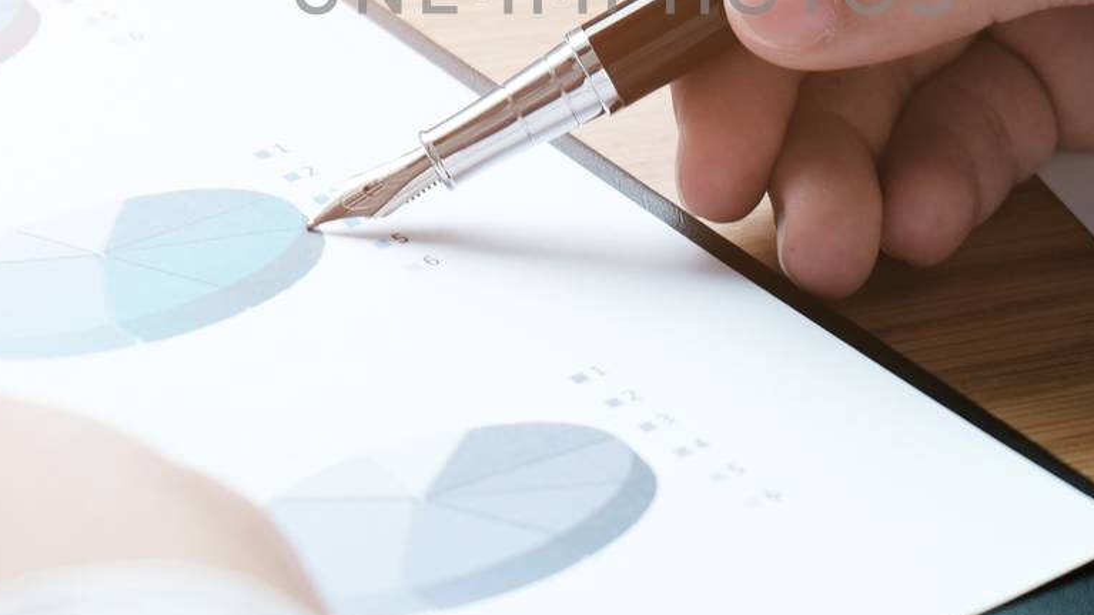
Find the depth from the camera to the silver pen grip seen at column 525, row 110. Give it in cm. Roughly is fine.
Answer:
41 cm
